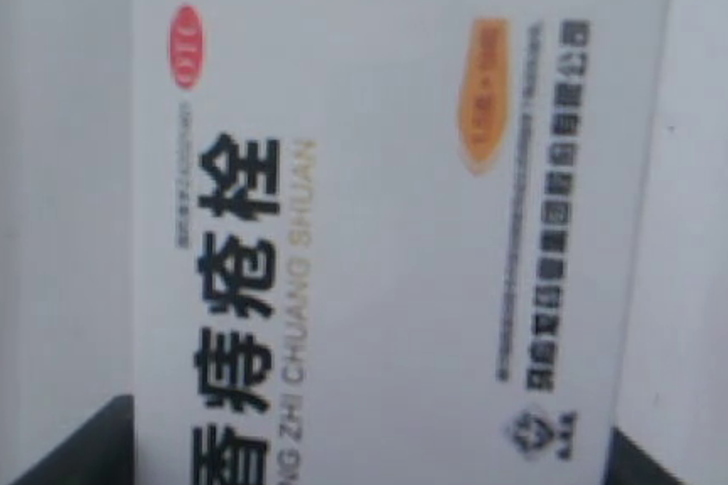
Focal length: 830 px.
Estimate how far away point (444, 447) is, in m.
0.096
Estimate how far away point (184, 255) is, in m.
0.098
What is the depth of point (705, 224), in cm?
19.3
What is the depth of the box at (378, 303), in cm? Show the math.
Real span ≈ 5.7 cm
Edge pixels: (135, 303), (627, 303)
Span in the image = 627 - 135 = 492 px
Depth = focal length × real span / span in the image = 830 × 5.7 / 492 = 9.6 cm
